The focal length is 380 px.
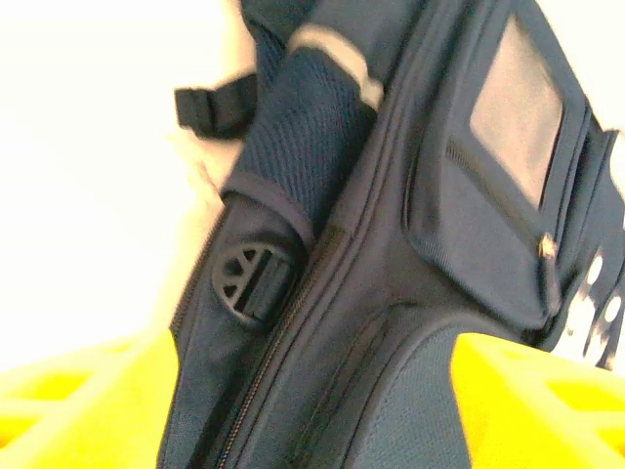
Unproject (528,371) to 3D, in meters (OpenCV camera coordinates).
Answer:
(0.041, 0.026, 0.071)

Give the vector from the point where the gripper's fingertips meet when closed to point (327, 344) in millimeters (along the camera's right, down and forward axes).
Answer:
(6, 15, 57)

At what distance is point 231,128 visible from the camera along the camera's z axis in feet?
0.634

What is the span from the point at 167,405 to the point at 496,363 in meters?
0.075

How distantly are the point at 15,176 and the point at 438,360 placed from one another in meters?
0.198

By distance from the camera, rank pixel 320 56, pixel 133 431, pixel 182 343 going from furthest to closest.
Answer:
pixel 320 56 → pixel 182 343 → pixel 133 431

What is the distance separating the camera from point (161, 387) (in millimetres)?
87

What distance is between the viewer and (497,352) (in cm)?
7.9

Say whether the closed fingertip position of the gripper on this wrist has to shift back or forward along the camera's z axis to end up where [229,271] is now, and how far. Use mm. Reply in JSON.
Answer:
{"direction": "forward", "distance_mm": 52}

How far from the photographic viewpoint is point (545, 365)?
7.3 centimetres

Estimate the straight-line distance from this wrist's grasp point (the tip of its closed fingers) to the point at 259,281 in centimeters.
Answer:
5.9

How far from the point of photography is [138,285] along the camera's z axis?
18.3 cm

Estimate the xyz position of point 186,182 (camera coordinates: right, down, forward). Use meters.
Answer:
(-0.064, -0.026, 0.195)

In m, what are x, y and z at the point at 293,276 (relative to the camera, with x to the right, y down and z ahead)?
(-0.007, 0.017, 0.156)

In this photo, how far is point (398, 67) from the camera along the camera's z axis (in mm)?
182

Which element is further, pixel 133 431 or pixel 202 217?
pixel 202 217

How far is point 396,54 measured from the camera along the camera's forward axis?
0.613 feet

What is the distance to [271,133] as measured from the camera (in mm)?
153

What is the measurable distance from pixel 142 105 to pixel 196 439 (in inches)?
5.96

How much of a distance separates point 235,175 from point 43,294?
10.1 cm

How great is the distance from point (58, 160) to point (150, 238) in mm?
52

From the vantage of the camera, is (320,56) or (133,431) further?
(320,56)

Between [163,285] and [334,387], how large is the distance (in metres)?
0.097

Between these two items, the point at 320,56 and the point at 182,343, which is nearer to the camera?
the point at 182,343

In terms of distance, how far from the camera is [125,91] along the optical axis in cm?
18.0

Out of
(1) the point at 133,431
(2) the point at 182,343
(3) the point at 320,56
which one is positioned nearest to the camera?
(1) the point at 133,431

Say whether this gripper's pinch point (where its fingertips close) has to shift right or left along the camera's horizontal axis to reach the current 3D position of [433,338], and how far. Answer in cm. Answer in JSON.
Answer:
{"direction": "right", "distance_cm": 5.2}
